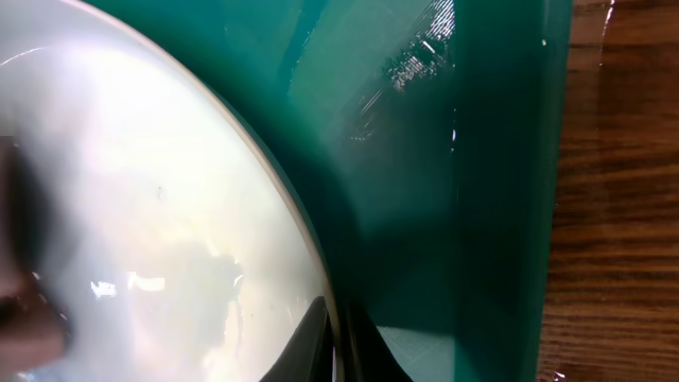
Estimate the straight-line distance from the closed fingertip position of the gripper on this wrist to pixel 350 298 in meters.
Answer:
0.009

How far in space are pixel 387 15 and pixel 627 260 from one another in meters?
0.08

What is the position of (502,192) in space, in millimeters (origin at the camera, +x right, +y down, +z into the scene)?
(40, 1, 82)

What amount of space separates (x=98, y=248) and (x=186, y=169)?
0.06 metres

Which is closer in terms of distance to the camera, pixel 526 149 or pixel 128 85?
pixel 526 149

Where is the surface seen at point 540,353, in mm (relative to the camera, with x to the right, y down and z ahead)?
(53, 43, 89)

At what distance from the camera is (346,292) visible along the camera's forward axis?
0.10 meters

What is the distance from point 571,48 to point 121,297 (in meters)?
0.16

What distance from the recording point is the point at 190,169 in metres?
0.10

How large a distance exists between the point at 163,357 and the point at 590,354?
139 mm

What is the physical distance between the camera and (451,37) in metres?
0.08

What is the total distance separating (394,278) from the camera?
9.6 centimetres

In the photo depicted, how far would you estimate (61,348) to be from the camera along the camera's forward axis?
14.9cm

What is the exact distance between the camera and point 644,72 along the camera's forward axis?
0.07 m

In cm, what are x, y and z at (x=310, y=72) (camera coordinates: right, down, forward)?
(-0.7, -3.0, 8.7)

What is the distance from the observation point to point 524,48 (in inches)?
2.87

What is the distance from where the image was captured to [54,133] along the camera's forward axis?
0.376 ft

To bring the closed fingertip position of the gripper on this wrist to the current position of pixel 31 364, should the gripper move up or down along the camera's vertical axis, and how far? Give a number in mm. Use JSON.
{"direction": "down", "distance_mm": 40}

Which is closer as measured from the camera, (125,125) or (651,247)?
(651,247)

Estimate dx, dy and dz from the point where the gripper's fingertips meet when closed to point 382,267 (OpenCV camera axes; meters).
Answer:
(0.013, -0.013, 0.001)

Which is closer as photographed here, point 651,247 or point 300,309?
point 651,247

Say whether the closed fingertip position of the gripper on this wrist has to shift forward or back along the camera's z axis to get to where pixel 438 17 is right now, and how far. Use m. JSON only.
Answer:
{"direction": "back", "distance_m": 0.019}

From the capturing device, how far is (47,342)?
14.5 cm

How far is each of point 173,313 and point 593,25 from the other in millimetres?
145

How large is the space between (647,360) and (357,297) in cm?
7.2
